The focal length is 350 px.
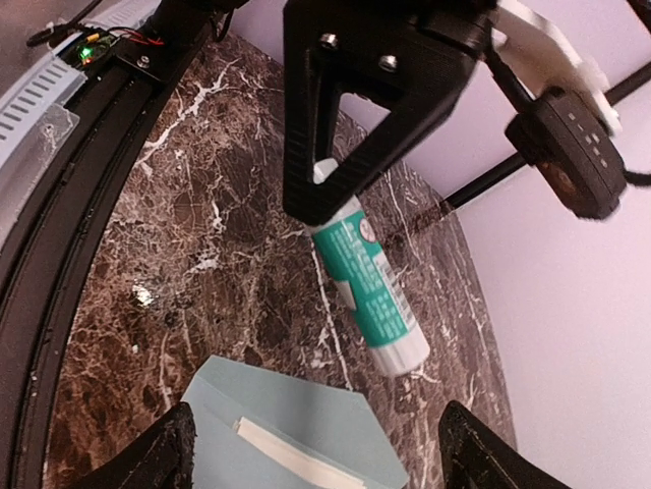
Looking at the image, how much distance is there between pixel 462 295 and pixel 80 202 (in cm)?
60.7

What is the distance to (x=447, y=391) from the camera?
1.360 ft

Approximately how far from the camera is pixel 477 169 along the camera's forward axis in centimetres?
83.0

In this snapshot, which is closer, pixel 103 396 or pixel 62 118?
pixel 103 396

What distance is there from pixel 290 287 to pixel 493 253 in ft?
2.088

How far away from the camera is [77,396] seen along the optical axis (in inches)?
5.84

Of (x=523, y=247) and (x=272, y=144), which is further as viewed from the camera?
(x=523, y=247)

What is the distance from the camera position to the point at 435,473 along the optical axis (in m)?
0.321

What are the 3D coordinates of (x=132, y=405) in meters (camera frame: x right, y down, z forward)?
(-0.106, 0.093, 0.169)

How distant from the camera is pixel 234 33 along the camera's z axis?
487mm

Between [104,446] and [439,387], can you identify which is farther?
[439,387]

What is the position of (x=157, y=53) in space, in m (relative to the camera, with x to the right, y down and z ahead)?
(-0.174, -0.210, 0.315)

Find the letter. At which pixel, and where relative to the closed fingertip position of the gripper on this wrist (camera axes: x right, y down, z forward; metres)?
[295,460], offset (-0.015, 0.101, 0.122)

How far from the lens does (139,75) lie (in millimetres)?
290

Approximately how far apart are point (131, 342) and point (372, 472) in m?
0.219

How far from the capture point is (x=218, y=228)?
28.3 cm

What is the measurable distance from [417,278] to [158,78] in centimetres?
43.0

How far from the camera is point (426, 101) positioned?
0.097 metres
